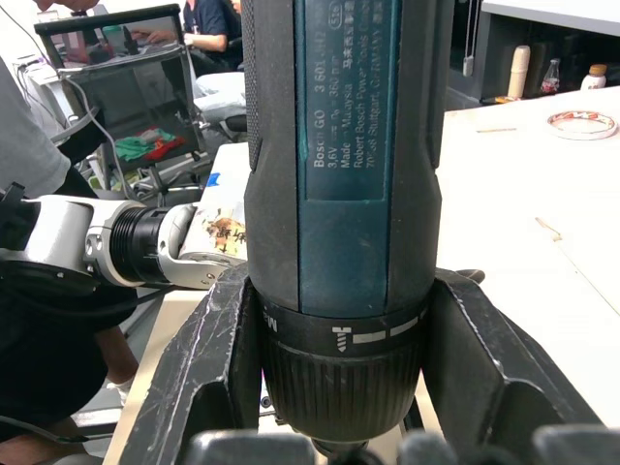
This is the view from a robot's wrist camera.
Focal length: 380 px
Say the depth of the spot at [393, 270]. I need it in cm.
6.7 centimetres
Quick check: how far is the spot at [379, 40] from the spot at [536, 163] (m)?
0.515 metres
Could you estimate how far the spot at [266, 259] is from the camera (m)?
0.070 metres
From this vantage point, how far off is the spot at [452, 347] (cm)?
7.0 centimetres
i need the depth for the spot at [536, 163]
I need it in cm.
48.7 centimetres
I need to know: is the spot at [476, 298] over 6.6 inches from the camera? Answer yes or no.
no
